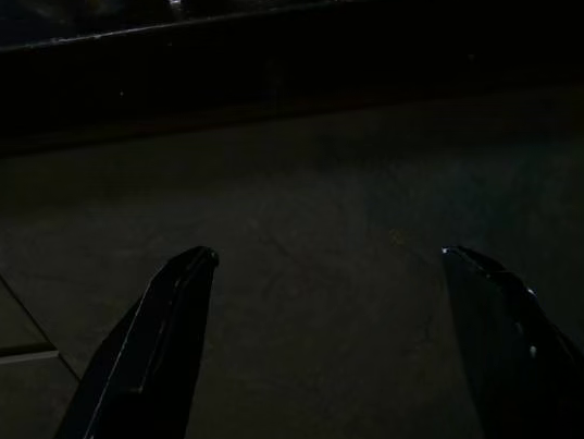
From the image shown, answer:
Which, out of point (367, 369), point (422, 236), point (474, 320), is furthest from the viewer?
point (367, 369)

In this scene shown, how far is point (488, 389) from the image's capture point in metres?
0.087

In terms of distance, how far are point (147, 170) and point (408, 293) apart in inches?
8.67

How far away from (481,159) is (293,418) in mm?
322

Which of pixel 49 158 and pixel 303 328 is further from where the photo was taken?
pixel 303 328

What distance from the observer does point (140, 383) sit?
0.224 feet

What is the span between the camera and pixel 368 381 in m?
0.429

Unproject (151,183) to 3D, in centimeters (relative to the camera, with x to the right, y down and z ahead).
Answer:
(-8.6, -2.2, 27.2)

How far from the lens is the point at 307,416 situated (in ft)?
1.497

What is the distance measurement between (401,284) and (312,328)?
83mm

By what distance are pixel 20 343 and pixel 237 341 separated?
0.172 meters

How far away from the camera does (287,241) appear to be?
311 mm

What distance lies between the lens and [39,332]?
0.347 m

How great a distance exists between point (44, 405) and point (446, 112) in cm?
41.7

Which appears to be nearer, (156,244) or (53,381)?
(156,244)

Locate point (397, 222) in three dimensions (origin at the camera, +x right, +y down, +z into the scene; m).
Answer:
(0.074, 0.002, 0.310)

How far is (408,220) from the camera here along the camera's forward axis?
12.16 inches

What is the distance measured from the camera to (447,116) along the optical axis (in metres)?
0.261

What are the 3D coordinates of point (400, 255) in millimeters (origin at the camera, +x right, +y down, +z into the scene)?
(81, 26, 330)

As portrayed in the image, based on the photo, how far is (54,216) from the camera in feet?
0.925

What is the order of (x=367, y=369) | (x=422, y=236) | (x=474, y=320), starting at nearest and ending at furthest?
(x=474, y=320)
(x=422, y=236)
(x=367, y=369)

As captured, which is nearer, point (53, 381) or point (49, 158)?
point (49, 158)

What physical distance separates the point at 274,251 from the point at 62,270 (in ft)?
0.487
